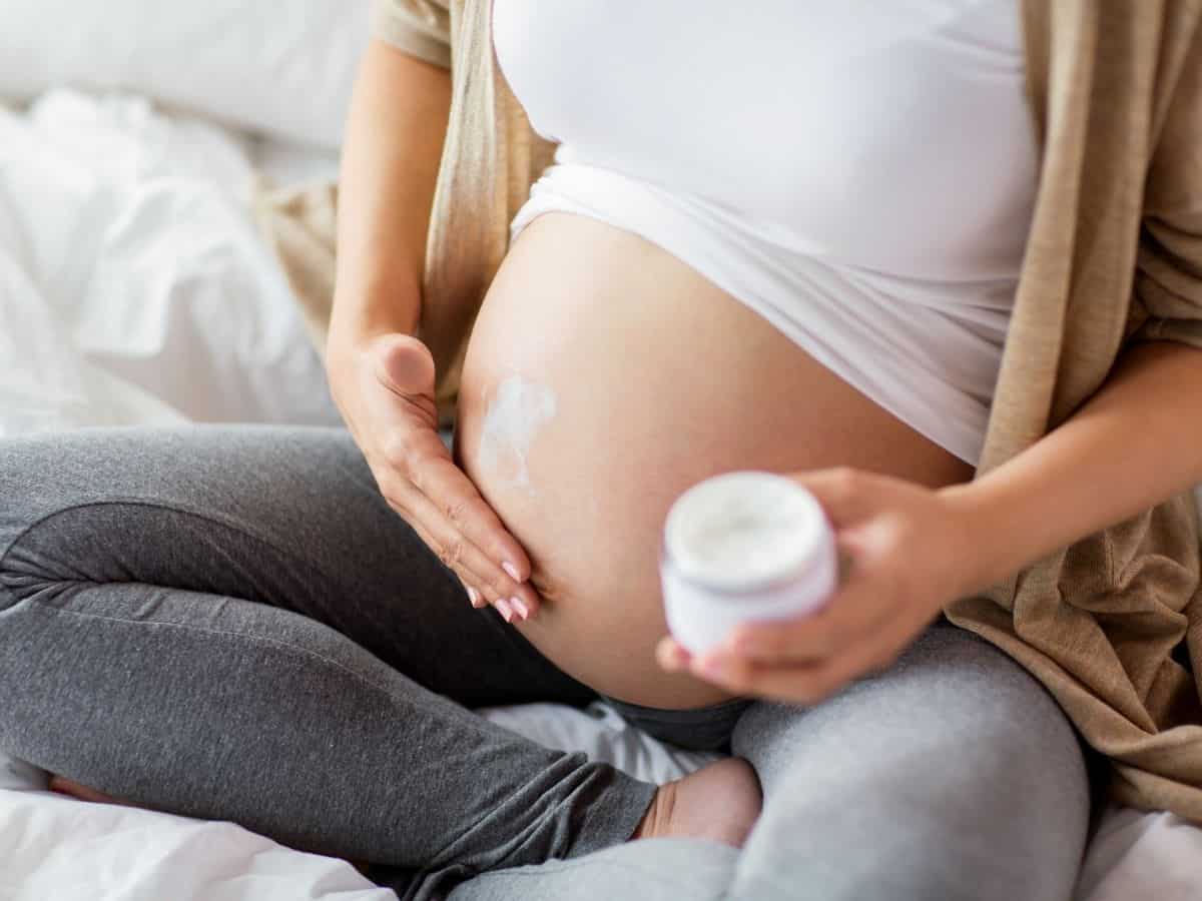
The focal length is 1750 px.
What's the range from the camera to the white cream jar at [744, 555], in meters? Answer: 0.69
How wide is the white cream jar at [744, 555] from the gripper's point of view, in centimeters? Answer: 7
